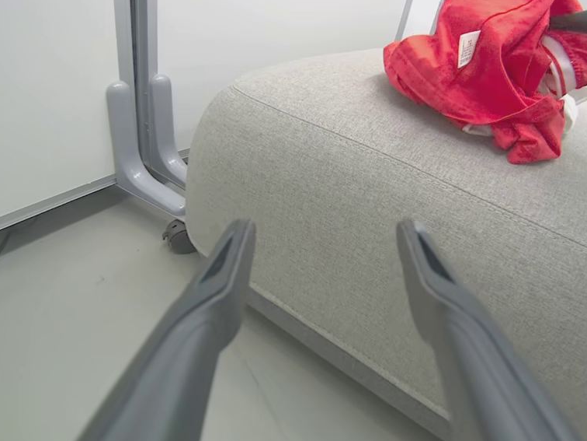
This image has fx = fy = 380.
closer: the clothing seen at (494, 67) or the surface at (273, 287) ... the clothing seen at (494, 67)
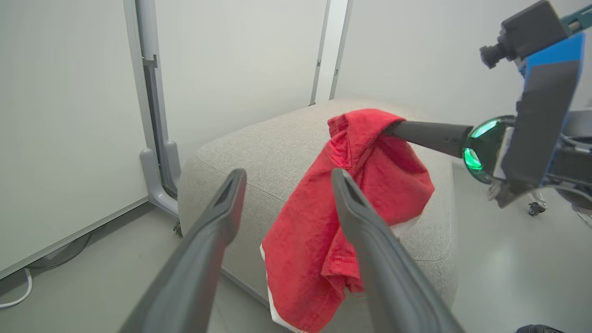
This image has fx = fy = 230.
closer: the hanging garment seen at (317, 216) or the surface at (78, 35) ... the hanging garment seen at (317, 216)
